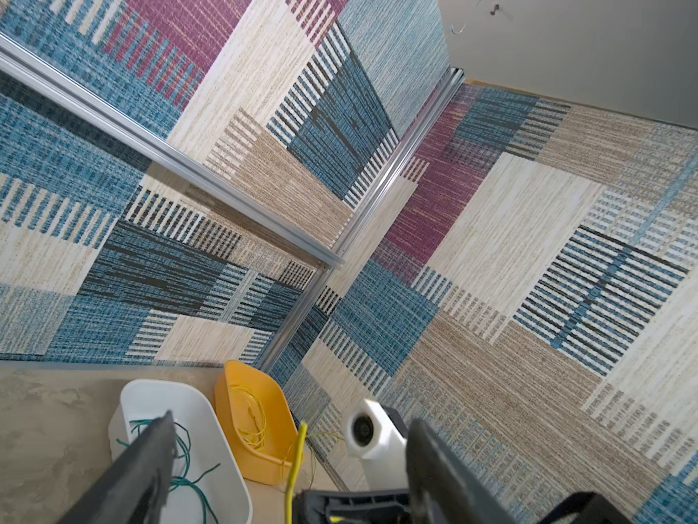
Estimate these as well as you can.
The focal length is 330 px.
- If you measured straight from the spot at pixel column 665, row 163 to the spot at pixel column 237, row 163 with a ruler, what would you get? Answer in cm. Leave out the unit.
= 78.5
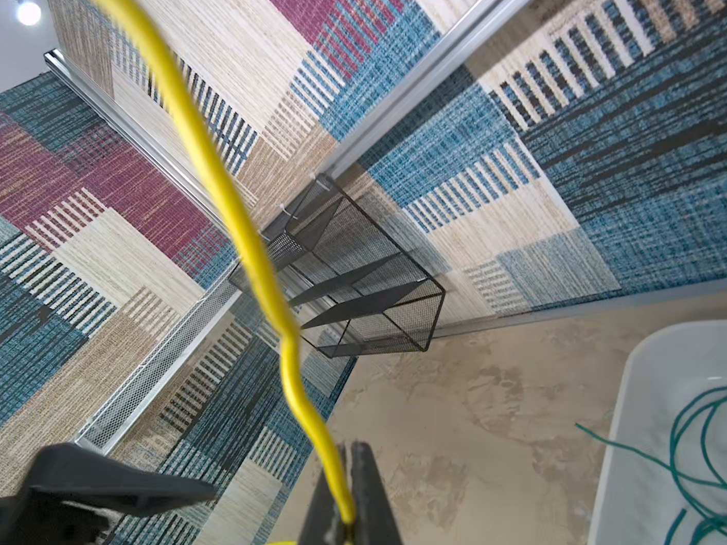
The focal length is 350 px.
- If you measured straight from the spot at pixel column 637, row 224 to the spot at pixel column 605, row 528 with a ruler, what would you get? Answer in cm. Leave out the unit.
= 31.9
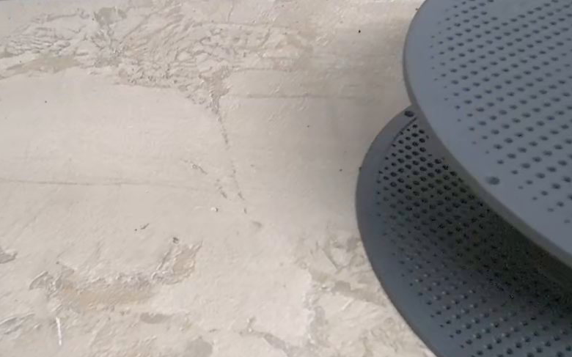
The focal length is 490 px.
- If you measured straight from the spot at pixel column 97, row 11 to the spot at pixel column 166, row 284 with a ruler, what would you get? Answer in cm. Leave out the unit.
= 22.7
